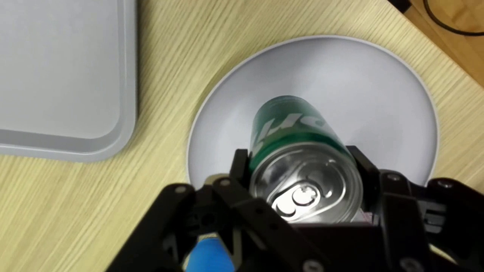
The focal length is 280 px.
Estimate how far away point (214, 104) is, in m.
0.270
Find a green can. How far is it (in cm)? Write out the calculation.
Pixel: (300, 151)
Opposite edges: (249, 158), (354, 158)
Size in the image = 354 - 249 = 105 px
Physical size ≈ 5.2 cm
Depth = focal length · physical size / size in the image = 280 · 5.2 / 105 = 13.9 cm
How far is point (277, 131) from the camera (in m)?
0.148
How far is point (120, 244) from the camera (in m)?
0.346
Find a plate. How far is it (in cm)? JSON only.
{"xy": [382, 83], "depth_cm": 27.3}
